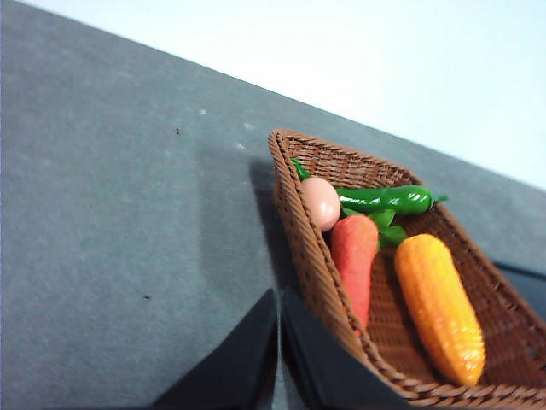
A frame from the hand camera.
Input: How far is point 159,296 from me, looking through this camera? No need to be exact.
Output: 260 mm
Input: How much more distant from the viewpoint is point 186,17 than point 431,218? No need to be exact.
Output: 208 mm
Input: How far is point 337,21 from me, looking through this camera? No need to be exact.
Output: 660 mm
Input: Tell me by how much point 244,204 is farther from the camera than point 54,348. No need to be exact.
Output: 180 mm
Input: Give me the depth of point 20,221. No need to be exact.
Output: 263 mm
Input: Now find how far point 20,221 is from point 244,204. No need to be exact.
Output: 188 mm
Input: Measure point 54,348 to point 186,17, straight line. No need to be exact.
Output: 564 mm
